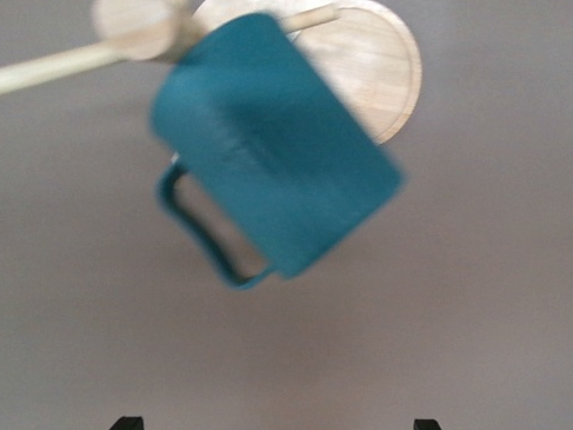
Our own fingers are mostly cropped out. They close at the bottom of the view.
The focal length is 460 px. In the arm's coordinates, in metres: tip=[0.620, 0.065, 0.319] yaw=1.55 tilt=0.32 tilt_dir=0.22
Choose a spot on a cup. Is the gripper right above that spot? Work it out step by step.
Cup: at (278, 161)
Where the gripper would land: (273, 191)
Offset right in the image ≈ 0.003 m
Offset up in the image ≈ 0.083 m
Image right, in the arm's axes = (cos(yaw), sin(yaw)) = (cos(1.55), sin(1.55)) = (0.021, 1.000)
Image up, in the arm's axes = (-sin(yaw), cos(yaw)) = (-1.000, 0.021)
Move = offset right × image right + offset up × image up = 0.003 × (0.021, 1.000) + 0.083 × (-1.000, 0.021) = (-0.083, 0.005) m
New position = tip + move = (0.620, 0.065) + (-0.083, 0.005) = (0.537, 0.070) m
Distance to move = √((-0.083)² + 0.005²) = 0.083 m
Lined up (within 0.02 m)? 0.083 ≥ 0.02, so no
